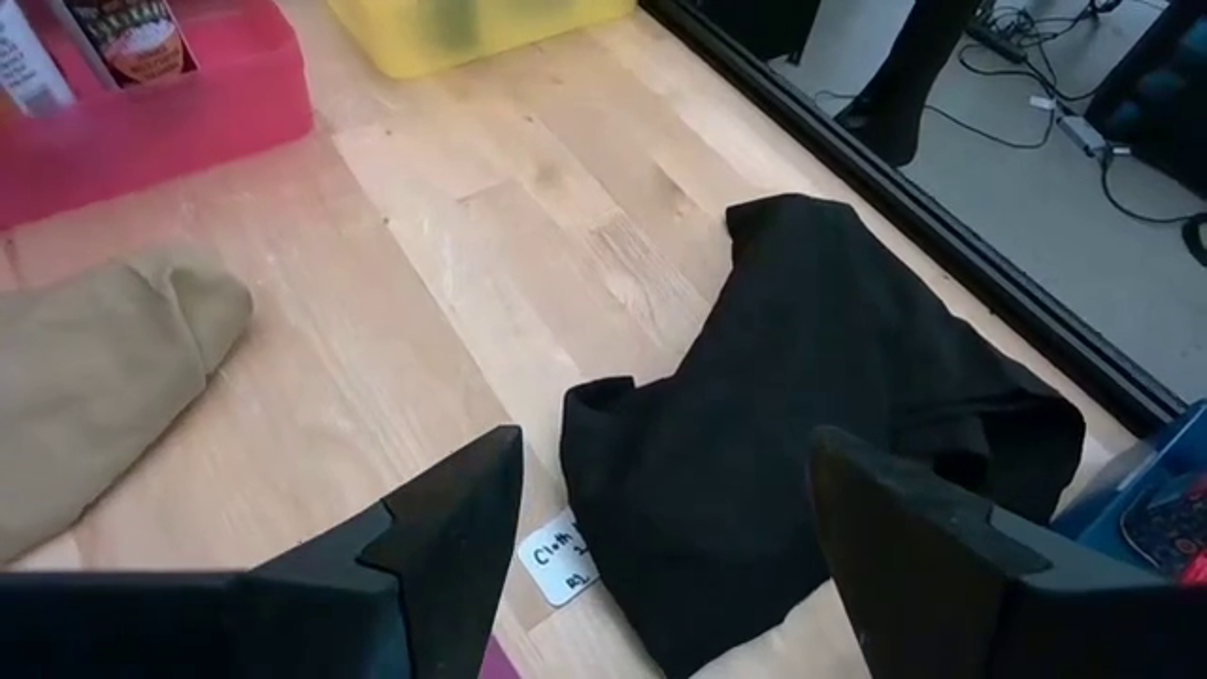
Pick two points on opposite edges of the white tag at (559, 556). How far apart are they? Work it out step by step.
True span: about 3.4 cm
Edges: (541, 528), (581, 590)
Span in pixels = sqrt((581 - 541)^2 + (590 - 528)^2) = 74 px
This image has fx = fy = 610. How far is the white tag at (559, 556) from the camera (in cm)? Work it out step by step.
Depth = focal length * true span / span in pixels = 610 * 3.4 / 74 = 28.0 cm
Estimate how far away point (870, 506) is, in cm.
8.3
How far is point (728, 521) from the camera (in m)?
0.266
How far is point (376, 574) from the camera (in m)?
0.057
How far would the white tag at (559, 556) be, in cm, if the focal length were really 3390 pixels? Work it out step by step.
Depth = focal length * true span / span in pixels = 3390 * 3.4 / 74 = 155.8 cm
